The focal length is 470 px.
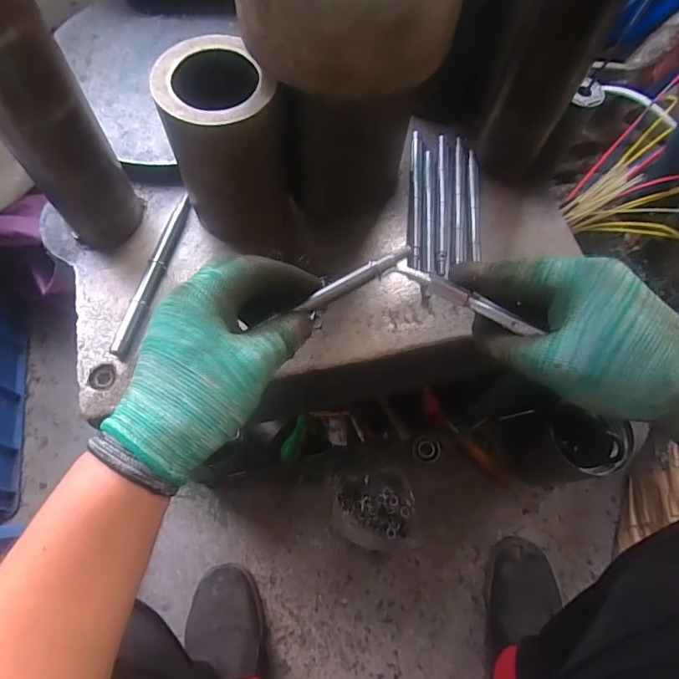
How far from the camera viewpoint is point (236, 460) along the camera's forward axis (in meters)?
0.777

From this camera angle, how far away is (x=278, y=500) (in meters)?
0.761

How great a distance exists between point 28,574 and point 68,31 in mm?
525

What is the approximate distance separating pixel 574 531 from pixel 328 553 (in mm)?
408

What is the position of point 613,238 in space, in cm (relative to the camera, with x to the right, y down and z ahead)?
(33.0, -12.1, 56.4)

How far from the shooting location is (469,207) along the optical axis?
0.452 metres

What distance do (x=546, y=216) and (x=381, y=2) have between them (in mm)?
286

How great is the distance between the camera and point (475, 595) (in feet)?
2.382

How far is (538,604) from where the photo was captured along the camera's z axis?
0.675 metres

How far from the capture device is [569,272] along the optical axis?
0.267 metres

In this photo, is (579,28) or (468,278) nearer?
(468,278)

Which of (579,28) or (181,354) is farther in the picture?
(579,28)

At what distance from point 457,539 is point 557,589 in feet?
0.531

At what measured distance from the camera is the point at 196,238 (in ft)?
1.421

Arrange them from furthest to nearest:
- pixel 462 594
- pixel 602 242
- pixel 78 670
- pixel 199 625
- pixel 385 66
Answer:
pixel 462 594, pixel 199 625, pixel 602 242, pixel 385 66, pixel 78 670

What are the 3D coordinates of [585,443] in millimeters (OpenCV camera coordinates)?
(365, 154, 694)

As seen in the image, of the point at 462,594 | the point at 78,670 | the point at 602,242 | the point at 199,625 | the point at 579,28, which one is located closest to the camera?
the point at 78,670

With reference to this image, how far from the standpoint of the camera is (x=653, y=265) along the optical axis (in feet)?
1.799

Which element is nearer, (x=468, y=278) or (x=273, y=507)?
(x=468, y=278)

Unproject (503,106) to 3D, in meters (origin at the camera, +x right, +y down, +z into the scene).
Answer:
(0.149, -0.212, 0.426)

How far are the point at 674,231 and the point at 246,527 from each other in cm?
70.3

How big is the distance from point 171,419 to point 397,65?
0.807 ft

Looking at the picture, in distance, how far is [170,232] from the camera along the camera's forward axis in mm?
424
